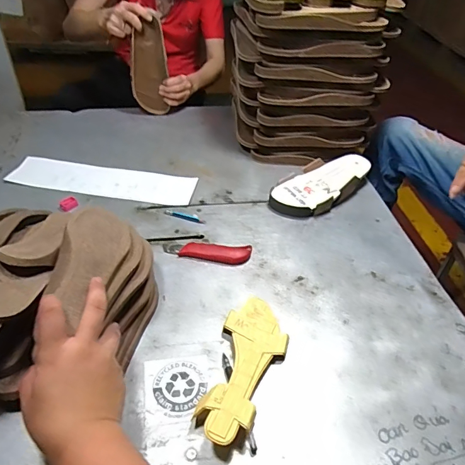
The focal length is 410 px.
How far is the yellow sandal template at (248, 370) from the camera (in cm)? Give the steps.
Opposite edges: (266, 303), (218, 445)
Physical size ~ 20.3 cm
Apparent size = sqrt((266 - 218)**2 + (445 - 303)**2) = 150 px
Distance = focal length * physical size / apparent size = 410 * 20.3 / 150 = 55.5 cm
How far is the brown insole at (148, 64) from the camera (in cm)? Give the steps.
Opposite edges: (153, 14), (159, 115)
Physical size ~ 25.7 cm
Apparent size = sqrt((159 - 153)**2 + (115 - 14)**2) = 101 px
Distance = focal length * physical size / apparent size = 410 * 25.7 / 101 = 104.3 cm
